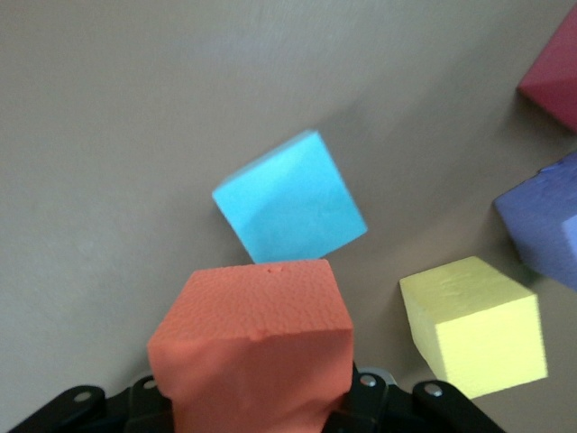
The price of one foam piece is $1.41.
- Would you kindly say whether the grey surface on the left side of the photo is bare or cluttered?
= The grey surface on the left side is bare.
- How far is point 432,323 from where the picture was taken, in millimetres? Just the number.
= 202
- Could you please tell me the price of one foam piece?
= One foam piece costs $1.41.
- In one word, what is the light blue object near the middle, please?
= Block
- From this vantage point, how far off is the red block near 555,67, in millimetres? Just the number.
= 200
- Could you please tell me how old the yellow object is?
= Sorry, I can't tell.
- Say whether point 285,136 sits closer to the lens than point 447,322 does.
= No
